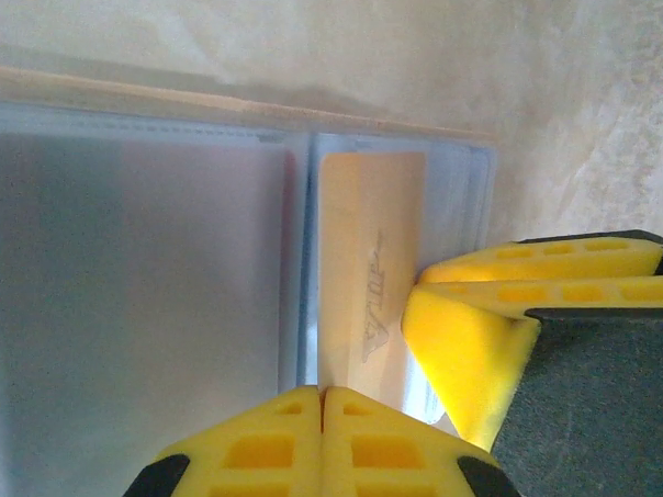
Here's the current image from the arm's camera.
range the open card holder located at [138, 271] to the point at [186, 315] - 0.013 m
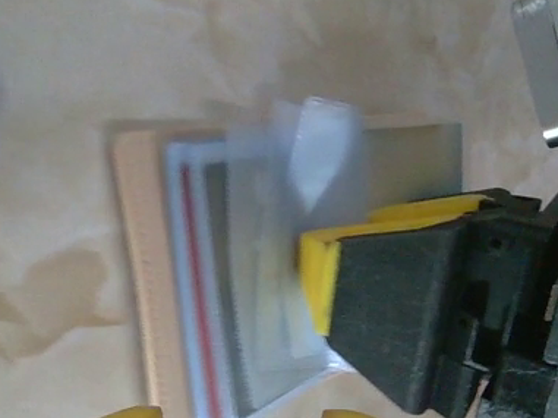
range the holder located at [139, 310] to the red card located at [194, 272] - 0.021 m
